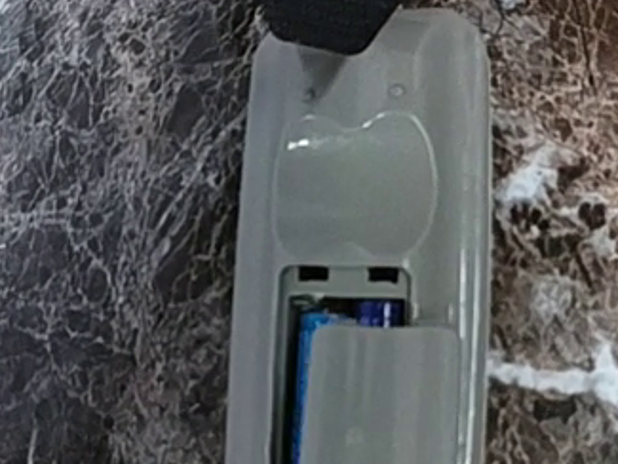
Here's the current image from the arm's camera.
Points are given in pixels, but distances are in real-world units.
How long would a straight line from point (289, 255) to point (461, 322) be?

I'd say 3.2 centimeters.

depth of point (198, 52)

About 15.7 centimeters.

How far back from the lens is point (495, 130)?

Maybe 13.2 centimeters.

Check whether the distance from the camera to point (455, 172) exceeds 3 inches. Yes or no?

Yes.

